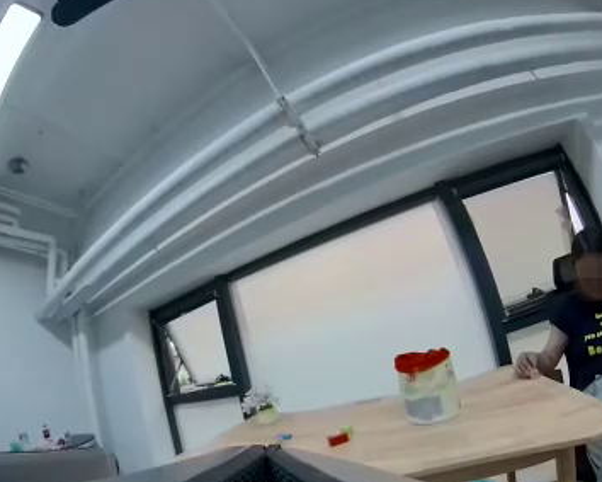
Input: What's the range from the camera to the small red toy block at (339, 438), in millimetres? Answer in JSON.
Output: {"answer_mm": 615}
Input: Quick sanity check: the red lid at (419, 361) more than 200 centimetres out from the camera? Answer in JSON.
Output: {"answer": false}
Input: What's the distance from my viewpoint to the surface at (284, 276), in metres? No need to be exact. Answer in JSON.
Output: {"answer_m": 1.79}
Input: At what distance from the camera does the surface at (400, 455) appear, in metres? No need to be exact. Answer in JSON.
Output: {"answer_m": 0.45}
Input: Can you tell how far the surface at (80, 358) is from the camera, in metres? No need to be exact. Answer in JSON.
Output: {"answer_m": 1.78}
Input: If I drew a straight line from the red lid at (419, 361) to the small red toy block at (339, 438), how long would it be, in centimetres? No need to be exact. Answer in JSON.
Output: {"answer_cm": 33}
